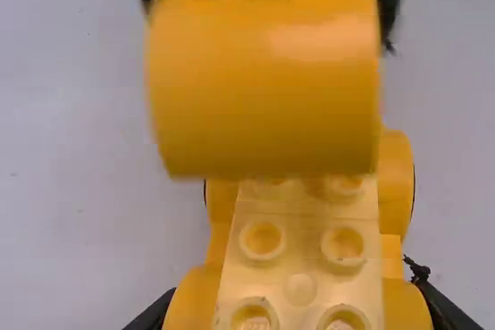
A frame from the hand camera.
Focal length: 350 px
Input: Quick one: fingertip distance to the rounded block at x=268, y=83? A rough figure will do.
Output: approx. 7 cm
